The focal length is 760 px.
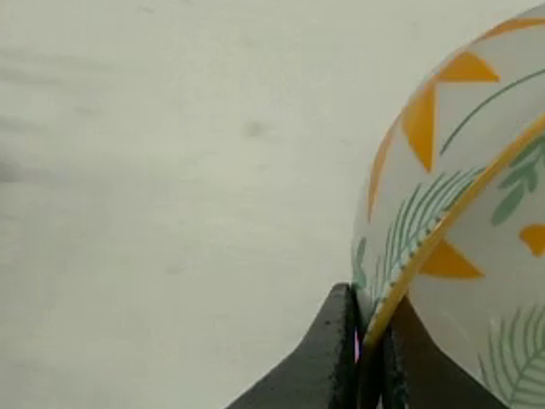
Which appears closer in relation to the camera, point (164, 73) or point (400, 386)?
point (400, 386)

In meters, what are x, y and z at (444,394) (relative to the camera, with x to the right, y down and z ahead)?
(0.020, 0.023, 0.088)

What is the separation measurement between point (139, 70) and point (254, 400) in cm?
32.8

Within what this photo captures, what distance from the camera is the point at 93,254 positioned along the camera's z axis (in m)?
0.397

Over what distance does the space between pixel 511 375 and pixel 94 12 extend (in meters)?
0.312

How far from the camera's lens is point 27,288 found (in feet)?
1.332

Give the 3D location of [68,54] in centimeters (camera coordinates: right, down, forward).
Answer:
(-10.5, -7.8, 41.1)

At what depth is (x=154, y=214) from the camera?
0.390 metres

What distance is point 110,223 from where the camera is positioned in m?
0.396

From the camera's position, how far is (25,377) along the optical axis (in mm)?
402

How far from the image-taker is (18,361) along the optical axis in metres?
0.404

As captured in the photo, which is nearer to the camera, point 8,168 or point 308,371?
point 308,371

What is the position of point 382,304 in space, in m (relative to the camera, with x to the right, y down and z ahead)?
(0.017, 0.015, 0.115)

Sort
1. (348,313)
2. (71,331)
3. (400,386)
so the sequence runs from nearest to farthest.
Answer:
(400,386)
(348,313)
(71,331)

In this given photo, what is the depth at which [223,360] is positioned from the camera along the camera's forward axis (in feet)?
1.224

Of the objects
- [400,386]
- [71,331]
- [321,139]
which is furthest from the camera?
[71,331]

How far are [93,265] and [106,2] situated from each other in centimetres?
13.7

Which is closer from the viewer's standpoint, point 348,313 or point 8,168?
point 348,313

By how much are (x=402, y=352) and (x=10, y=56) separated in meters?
0.366

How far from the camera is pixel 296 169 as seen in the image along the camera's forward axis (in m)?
0.371

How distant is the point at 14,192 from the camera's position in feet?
1.355

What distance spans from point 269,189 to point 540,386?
216 millimetres
